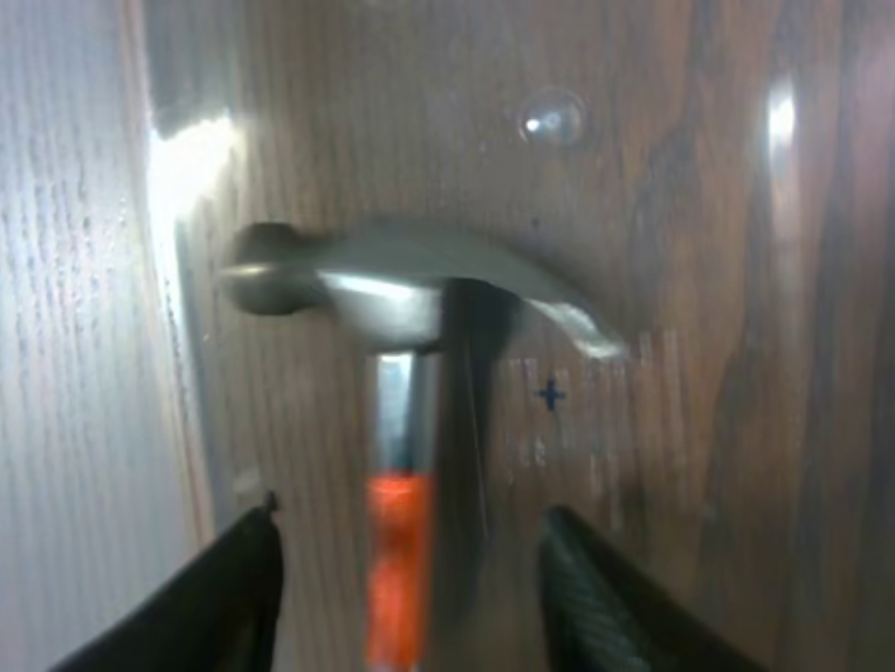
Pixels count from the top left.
The move that takes the tool tip to the hammer, in its own frame, is 0 cm to the left, 4 cm up and 3 cm forward.
